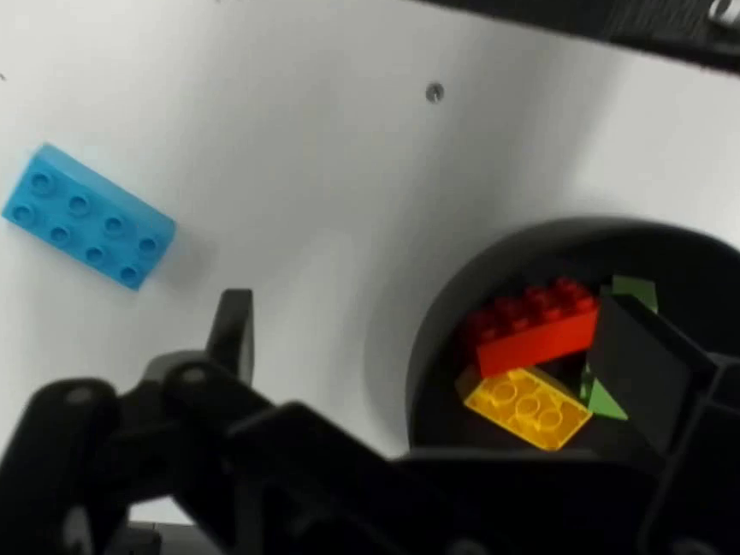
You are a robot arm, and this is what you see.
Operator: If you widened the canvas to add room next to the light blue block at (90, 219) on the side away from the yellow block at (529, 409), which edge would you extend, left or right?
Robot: left
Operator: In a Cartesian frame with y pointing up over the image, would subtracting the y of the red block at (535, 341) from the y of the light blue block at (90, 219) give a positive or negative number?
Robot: positive
